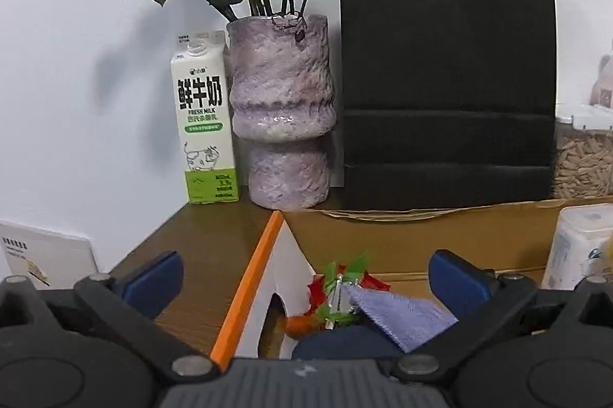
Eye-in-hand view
Question: Actual length of the milk carton, please. Report lengths in metres. Tell me briefly.
Answer: My estimate is 0.235 metres.

Question: From the camera's point of view, is the black paper bag or the purple cloth pouch farther away? Tell me briefly.
Answer: It's the black paper bag.

Question: What's the depth to the red-green flower? Report lengths in metres. Tell me briefly.
Answer: 0.272 metres or so.

Question: What is the distance between the dark blue case at (341,345) and the orange-rimmed cardboard box at (248,298), measured point to point? Report lengths in metres. Tell me briefly.
Answer: Straight line: 0.061 metres.

